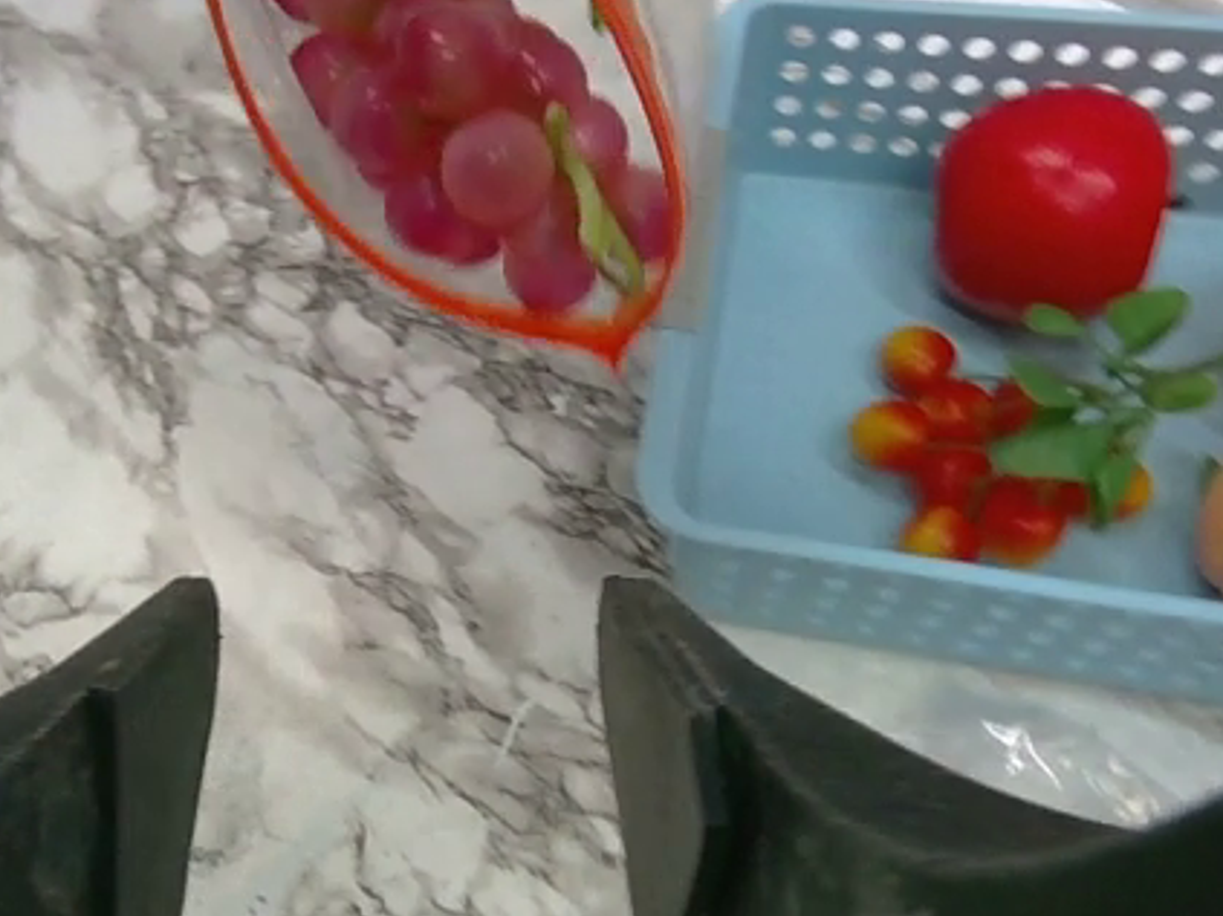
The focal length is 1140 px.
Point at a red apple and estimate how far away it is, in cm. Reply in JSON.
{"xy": [1053, 186], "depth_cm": 35.6}
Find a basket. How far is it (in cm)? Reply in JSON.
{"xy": [842, 93], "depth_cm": 41.6}
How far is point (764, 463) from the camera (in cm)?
39.5
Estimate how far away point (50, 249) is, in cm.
48.4
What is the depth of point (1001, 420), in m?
0.37
